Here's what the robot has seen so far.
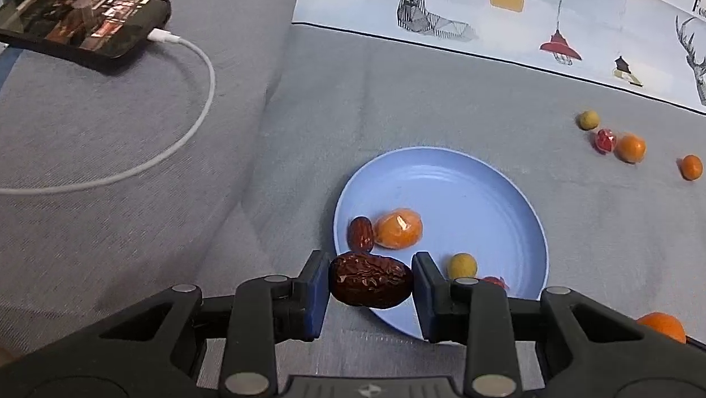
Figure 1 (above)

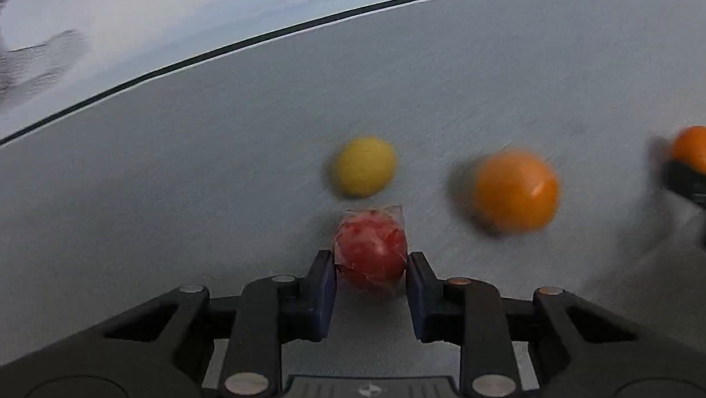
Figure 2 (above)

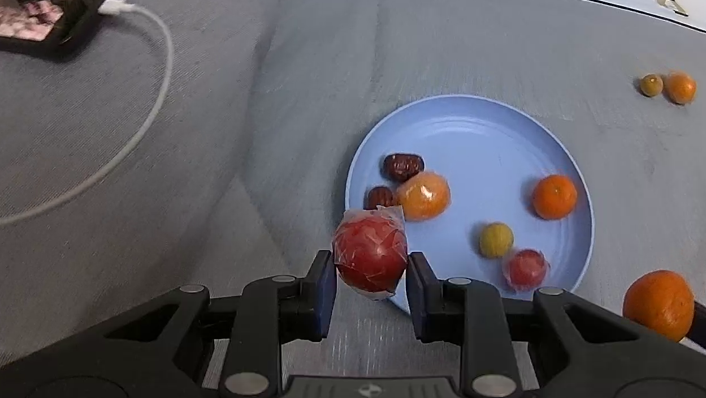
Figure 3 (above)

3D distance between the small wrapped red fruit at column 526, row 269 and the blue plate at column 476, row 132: 13 cm
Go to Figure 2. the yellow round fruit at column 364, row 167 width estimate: 3 cm
